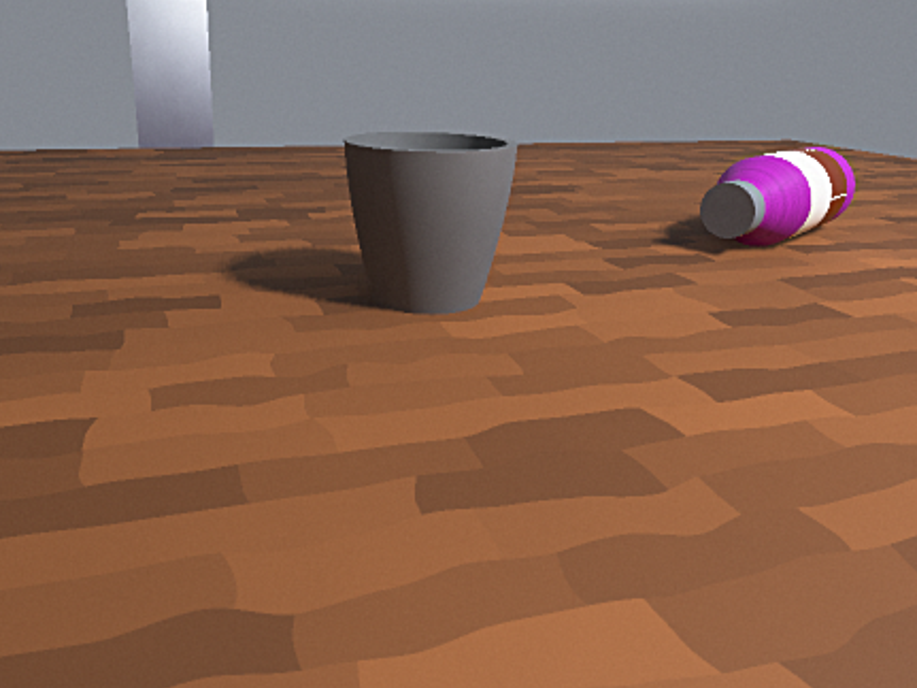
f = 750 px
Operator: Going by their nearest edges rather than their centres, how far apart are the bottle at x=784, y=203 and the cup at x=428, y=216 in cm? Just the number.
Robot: 14.6
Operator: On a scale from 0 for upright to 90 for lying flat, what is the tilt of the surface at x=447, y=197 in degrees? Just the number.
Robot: 7
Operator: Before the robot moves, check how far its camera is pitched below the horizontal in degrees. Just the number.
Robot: 22
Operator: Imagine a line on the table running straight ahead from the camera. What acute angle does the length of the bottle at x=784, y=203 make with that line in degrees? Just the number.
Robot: 41
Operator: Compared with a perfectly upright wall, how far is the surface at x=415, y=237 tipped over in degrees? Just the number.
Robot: 11
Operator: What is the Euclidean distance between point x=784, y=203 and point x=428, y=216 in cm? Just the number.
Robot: 23.0
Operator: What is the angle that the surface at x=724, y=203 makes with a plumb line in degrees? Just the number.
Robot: 0
